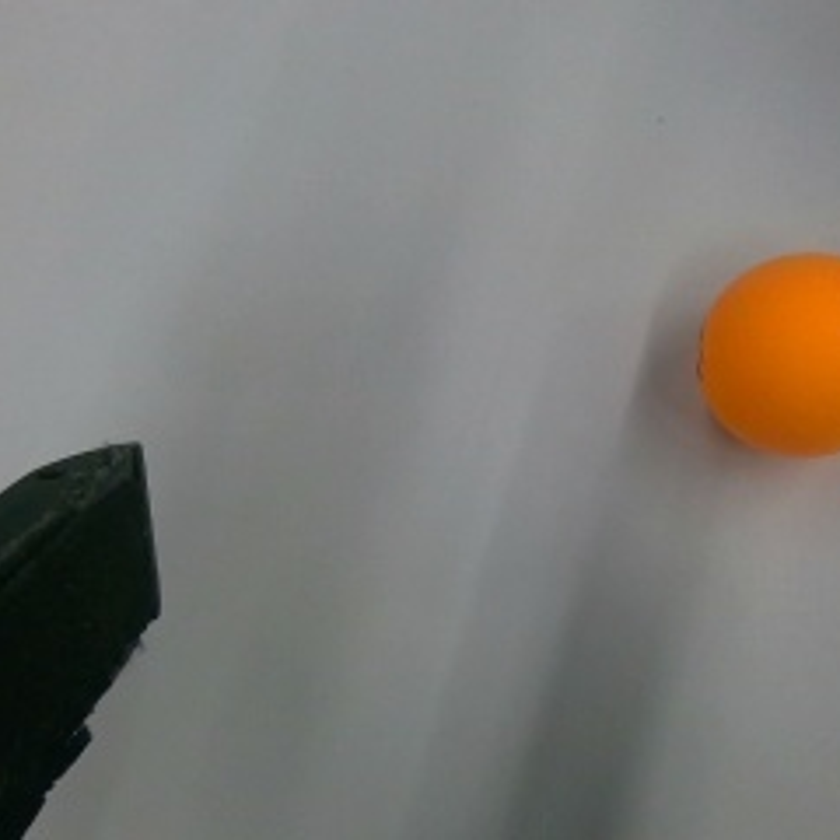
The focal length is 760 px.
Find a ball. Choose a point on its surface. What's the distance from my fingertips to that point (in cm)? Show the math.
Where the fingertips would meet: pixel (523, 470), depth: about 11.4 cm
Ball: pixel (810, 355), depth: about 13.4 cm
Ahead = object depth - fingertip depth = 13.4 - 11.4 = 2.0 cm
Right of the fingertips: about 5.3 cm
Down from the fingertips: about -1.9 cm
Total distance = sqrt(ahead^2 + right^2 + down^2) = sqrt(2.0^2 + 5.3^2 + (-1.9)^2) = 6.0 cm
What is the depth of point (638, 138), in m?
0.19
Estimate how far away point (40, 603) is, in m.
0.07
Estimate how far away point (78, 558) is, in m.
0.07
